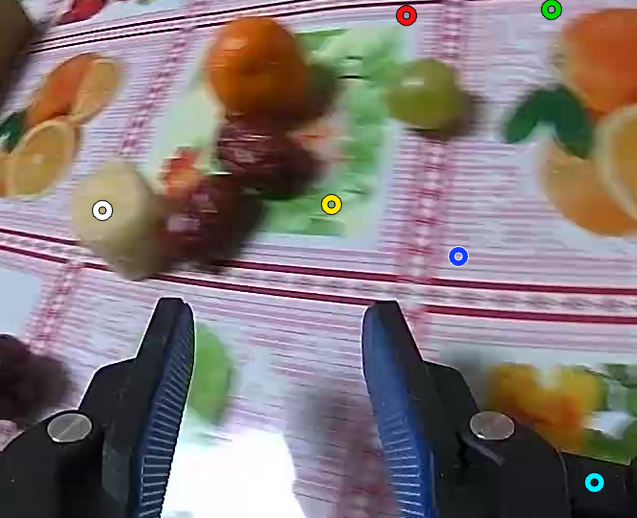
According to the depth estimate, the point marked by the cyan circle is 3.0 inches from the camera.
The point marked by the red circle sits 8.2 inches from the camera.
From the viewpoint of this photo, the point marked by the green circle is 7.4 inches away.
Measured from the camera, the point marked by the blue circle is 6.3 inches away.
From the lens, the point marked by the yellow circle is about 7.1 inches away.
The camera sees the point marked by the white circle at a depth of 7.0 inches.
